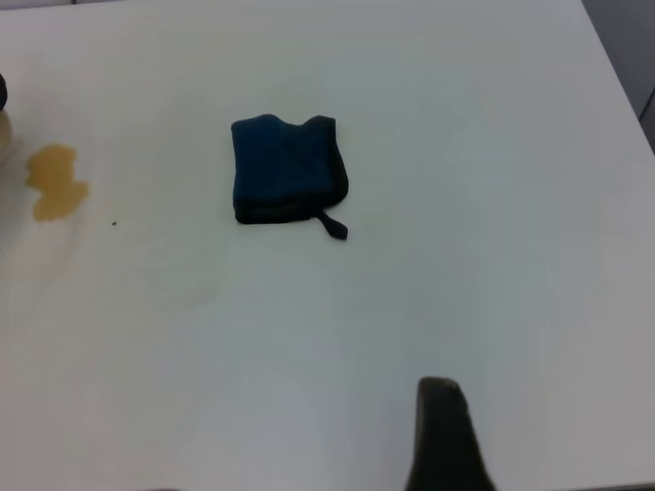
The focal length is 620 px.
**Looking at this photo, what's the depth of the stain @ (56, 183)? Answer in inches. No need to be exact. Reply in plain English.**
It's about 24 inches away.

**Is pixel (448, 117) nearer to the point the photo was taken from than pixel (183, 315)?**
nope

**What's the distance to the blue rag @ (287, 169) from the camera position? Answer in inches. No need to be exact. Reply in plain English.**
24 inches or so.

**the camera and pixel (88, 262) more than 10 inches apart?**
yep

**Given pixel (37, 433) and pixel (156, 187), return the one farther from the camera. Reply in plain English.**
That's pixel (156, 187).

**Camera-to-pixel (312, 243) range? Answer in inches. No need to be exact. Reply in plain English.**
Roughly 22 inches from the viewpoint.

